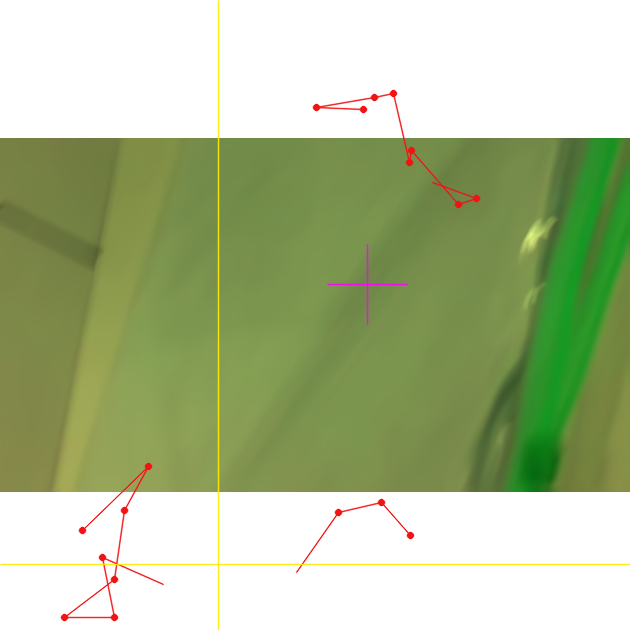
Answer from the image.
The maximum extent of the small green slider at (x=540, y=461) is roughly 0.6 inches.
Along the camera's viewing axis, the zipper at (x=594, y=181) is 11.0 inches out.
